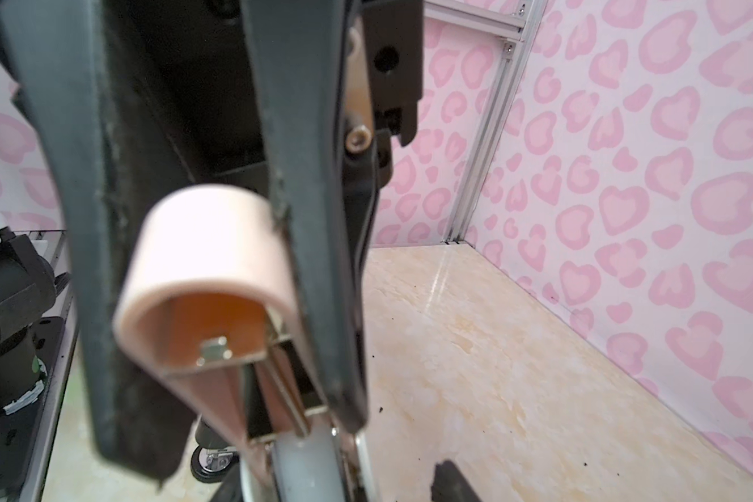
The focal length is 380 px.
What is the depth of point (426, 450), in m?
0.394
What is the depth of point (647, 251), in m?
0.561
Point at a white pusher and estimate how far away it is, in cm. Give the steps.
Location: (312, 485)
Edges: (276, 480), (340, 467)
Size in the image = √((340 − 276)² + (480 − 467)²) = 65 px
True size ≈ 1.4 cm
Distance = focal length × true size / size in the image = 380 × 1.4 / 65 = 8.2 cm
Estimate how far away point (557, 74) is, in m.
0.677
